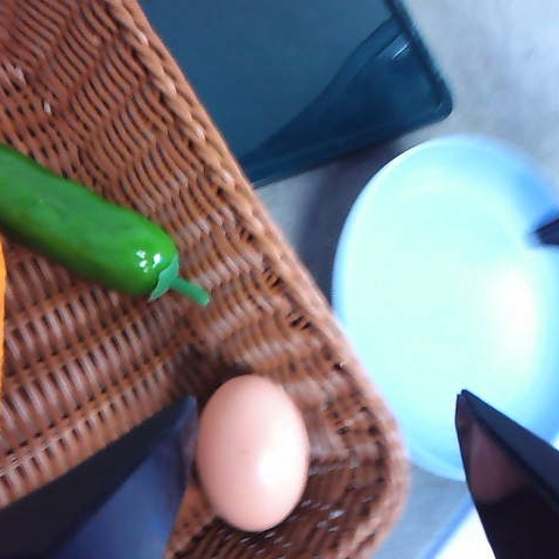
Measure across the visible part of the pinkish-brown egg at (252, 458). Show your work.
Physical size ~ 6.0 cm
Edges: (252, 375), (252, 531)
Apparent size = 531 - 375 = 156 px
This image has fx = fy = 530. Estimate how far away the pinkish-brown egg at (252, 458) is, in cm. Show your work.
Distance from the camera = focal length * physical size / apparent size = 530 * 6.0 / 156 = 20.4 cm
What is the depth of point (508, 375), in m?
0.366
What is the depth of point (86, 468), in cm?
8.9
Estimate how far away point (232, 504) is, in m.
0.202
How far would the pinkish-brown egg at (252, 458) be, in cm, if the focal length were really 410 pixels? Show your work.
Distance from the camera = focal length * physical size / apparent size = 410 * 6.0 / 156 = 15.8 cm
